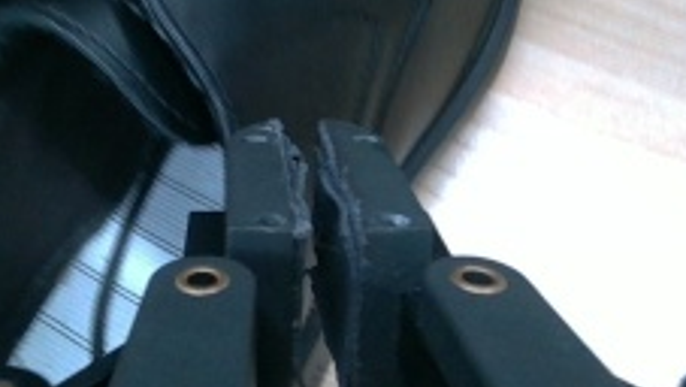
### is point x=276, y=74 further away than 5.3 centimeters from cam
yep

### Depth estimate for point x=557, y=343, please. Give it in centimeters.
6.5 centimeters.

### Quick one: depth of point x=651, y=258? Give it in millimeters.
Approximately 178 millimeters.

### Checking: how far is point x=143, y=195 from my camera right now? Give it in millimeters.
Approximately 203 millimeters.

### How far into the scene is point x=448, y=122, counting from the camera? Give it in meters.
Point x=448, y=122 sits about 0.193 meters away.

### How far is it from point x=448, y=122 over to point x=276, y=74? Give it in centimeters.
Best guess: 7.9 centimeters.

